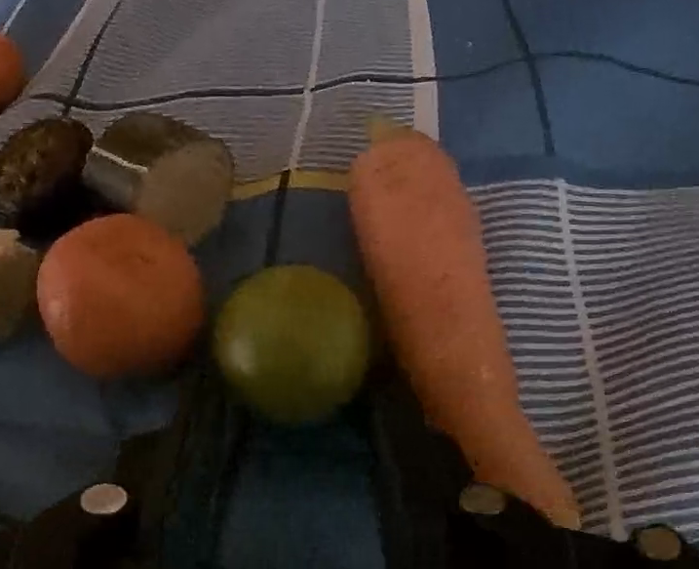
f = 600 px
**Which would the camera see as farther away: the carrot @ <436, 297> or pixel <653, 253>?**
Pixel <653, 253>

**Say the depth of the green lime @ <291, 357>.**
11.1 cm

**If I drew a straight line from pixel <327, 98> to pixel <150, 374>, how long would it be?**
11.4 cm

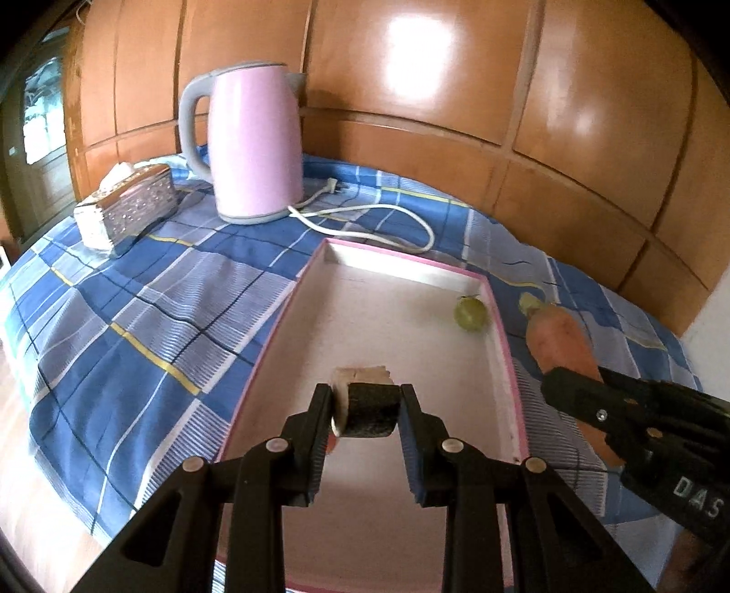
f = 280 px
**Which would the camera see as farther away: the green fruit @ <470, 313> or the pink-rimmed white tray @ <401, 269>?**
The pink-rimmed white tray

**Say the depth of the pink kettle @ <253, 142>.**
29.8 cm

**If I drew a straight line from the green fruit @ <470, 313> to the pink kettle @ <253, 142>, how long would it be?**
34.0 cm

